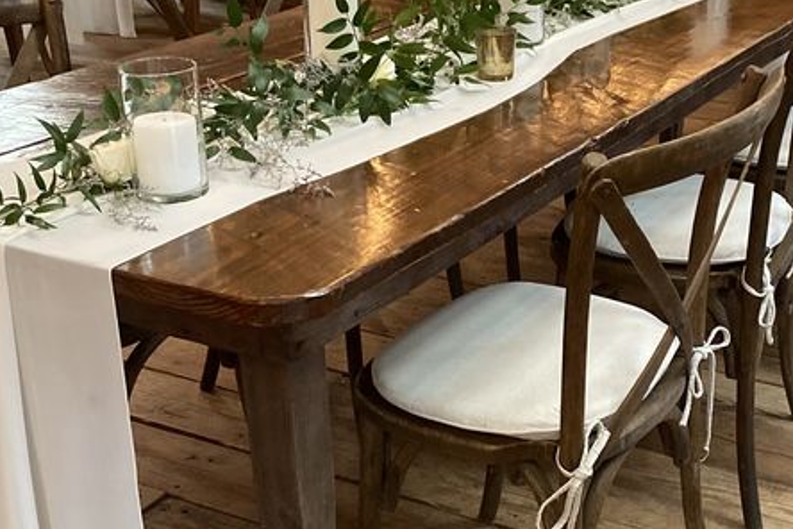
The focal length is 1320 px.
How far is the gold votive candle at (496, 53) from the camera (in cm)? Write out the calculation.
Edges: (497, 25), (497, 82)
Real size ≈ 9.8 cm
Size in pixels = 82 - 25 = 57 px
Depth = focal length · real size / size in pixels = 1320 · 9.8 / 57 = 226.9 cm
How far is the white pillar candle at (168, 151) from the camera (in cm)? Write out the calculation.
Edges: (168, 111), (168, 202)
Real size ≈ 11.9 cm
Size in pixels = 202 - 111 = 91 px
Depth = focal length · real size / size in pixels = 1320 · 11.9 / 91 = 172.6 cm
